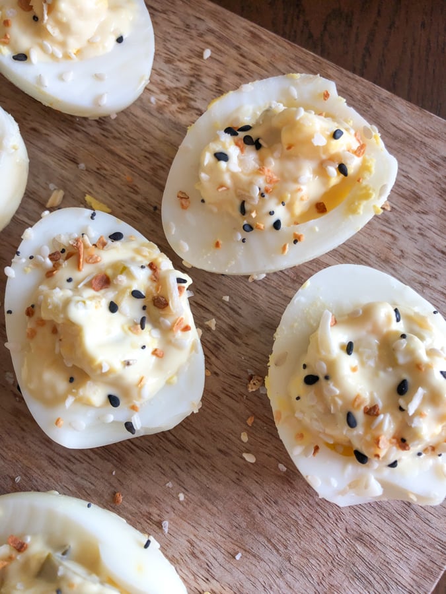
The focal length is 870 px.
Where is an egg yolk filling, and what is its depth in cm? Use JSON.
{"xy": [282, 168], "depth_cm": 19.7}
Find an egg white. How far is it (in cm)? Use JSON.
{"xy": [78, 412], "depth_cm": 19.5}
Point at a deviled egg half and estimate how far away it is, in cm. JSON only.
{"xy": [100, 330], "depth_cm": 18.7}
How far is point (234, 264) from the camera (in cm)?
20.4
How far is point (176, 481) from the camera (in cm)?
20.7
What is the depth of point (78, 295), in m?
0.189
